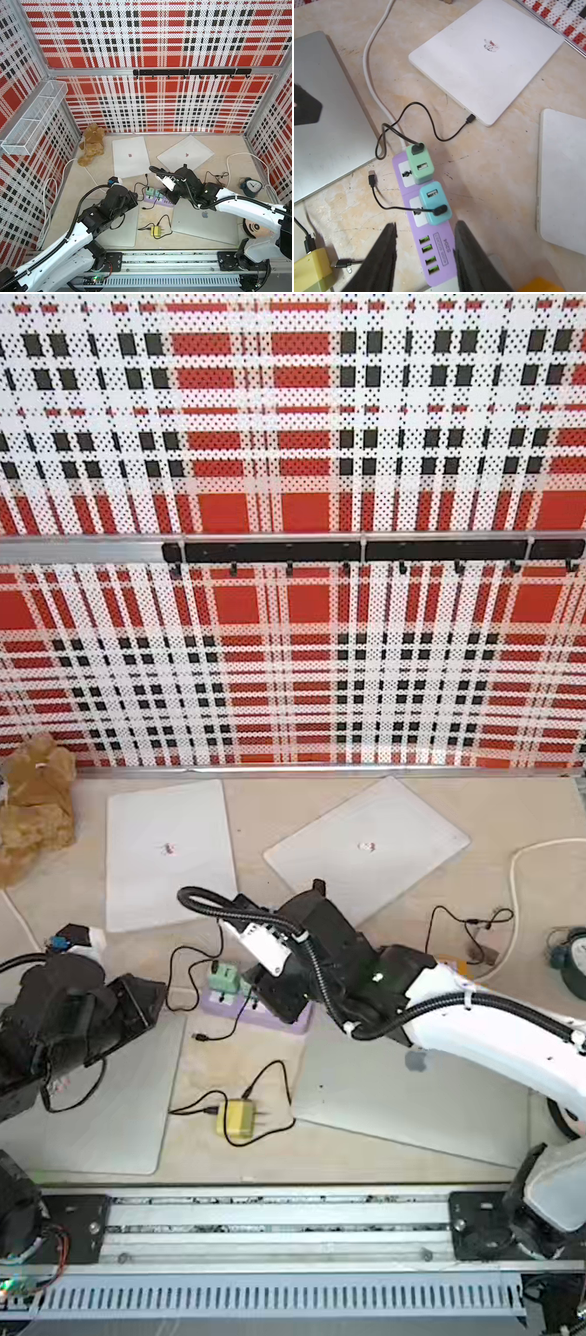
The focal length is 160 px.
Is the loose plug at <372, 178> positioned less than 30 cm from the arm's fingertips? Yes
